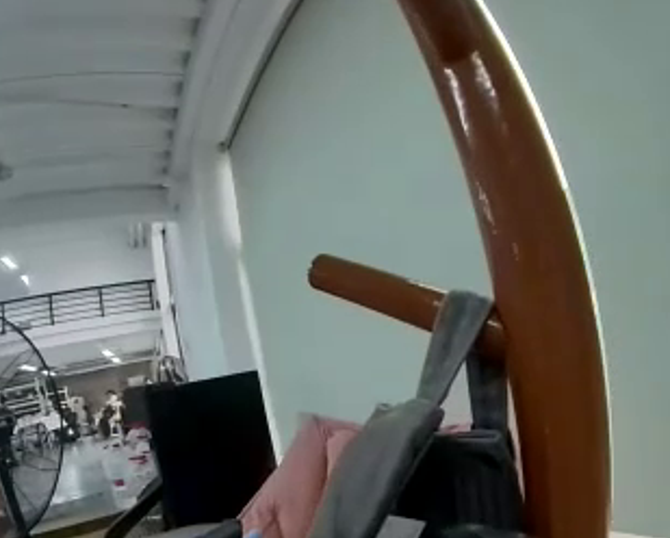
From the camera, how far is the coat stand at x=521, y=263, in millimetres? 111mm.
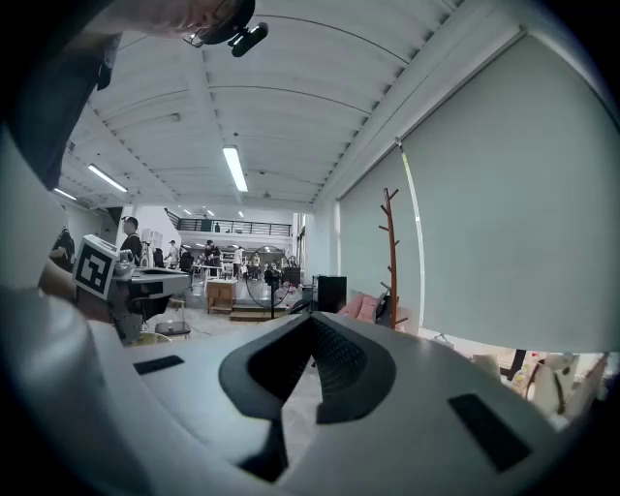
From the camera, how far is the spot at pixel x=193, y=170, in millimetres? 2401mm.
